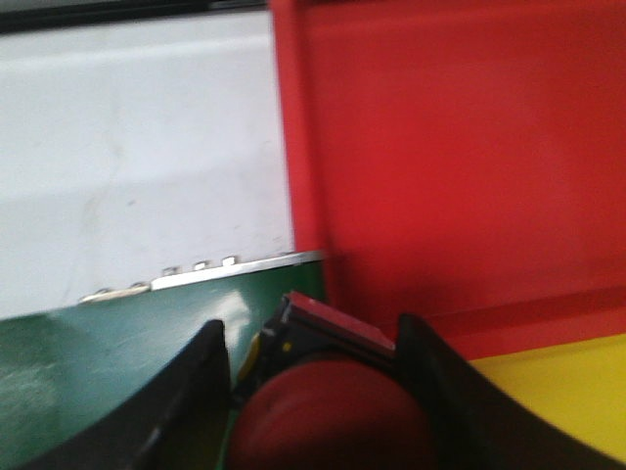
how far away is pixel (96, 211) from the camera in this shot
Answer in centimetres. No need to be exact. 29 cm
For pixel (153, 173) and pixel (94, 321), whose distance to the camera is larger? pixel (153, 173)
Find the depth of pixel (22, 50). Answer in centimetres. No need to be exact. 31 cm
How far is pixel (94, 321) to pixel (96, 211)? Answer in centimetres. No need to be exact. 10 cm
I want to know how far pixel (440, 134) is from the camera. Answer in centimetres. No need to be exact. 31 cm
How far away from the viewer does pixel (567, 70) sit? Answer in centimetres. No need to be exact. 32 cm
